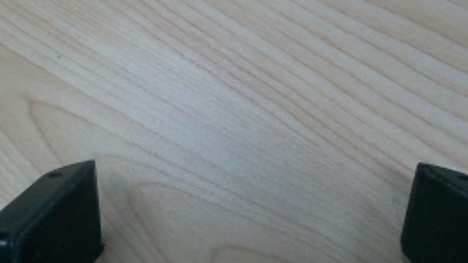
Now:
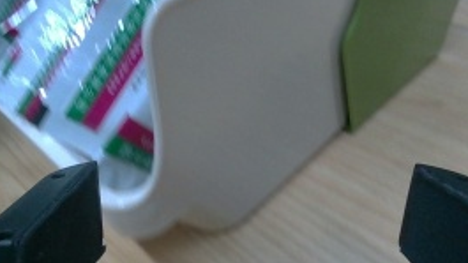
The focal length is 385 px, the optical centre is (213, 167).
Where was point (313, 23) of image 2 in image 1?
out of view
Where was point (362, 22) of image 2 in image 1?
out of view
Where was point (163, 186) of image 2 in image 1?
out of view
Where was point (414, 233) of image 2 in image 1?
on the gripper
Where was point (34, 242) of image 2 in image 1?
on the gripper
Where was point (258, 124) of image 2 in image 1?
out of view
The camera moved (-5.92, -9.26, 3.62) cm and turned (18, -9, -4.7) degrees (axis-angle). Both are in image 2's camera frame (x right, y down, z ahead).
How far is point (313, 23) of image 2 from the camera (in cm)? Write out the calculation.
Same point in image 1: out of view, so can't triangulate
Depth by eye ≈ 13.9 cm
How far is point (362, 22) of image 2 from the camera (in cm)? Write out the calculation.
Same point in image 1: out of view, so can't triangulate
Depth by eye ≈ 16.1 cm
